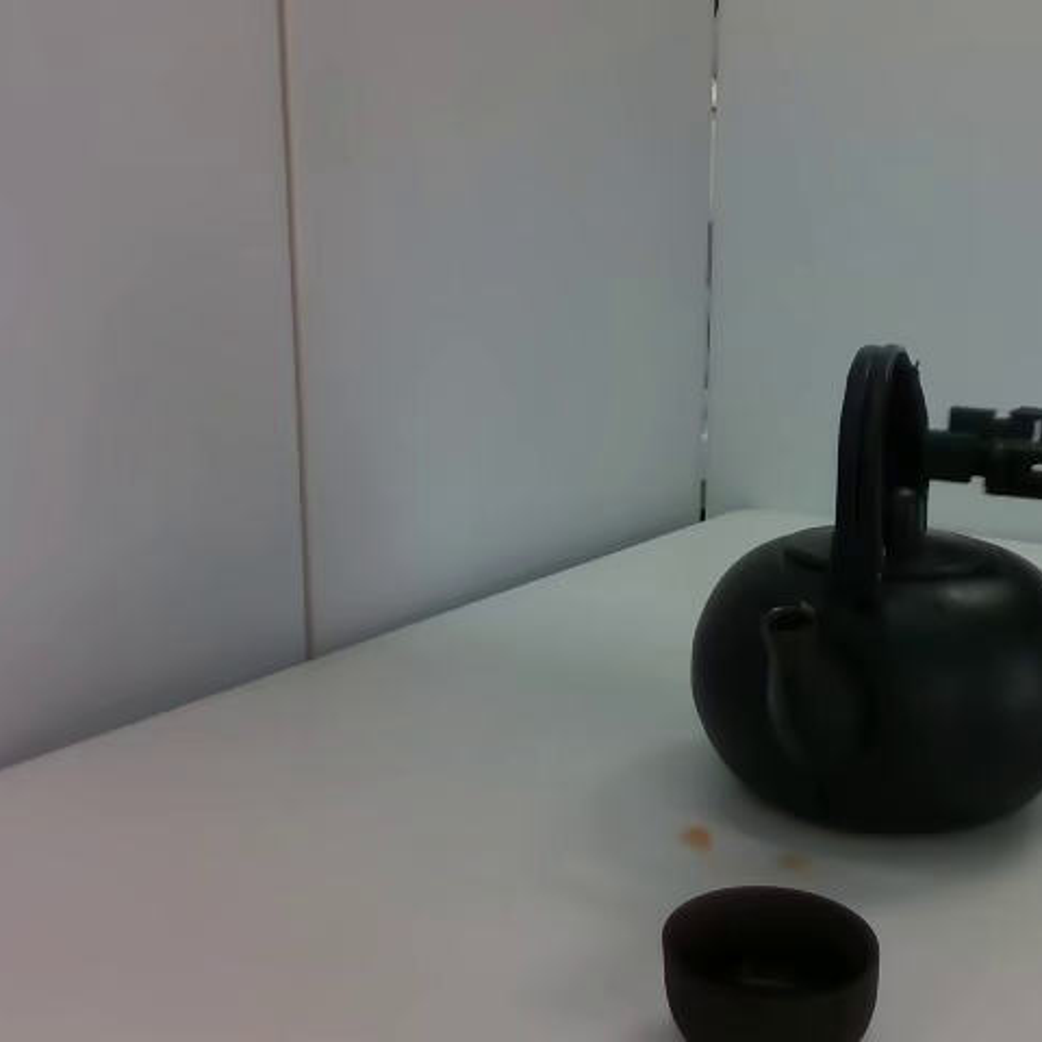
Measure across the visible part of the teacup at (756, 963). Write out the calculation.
Actual size: about 4.9 cm
Opposite edges: (663, 963), (878, 963)
Size in pixels = 878 - 663 = 215 px
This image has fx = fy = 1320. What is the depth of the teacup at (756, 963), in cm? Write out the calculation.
Distance from the camera = focal length * actual size / size in pixels = 1320 * 4.9 / 215 = 30.1 cm
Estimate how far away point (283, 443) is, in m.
0.59
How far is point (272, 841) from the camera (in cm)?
43.2
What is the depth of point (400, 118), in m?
0.63
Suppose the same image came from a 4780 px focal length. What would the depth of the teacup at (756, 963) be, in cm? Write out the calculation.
Distance from the camera = focal length * actual size / size in pixels = 4780 * 4.9 / 215 = 108.9 cm
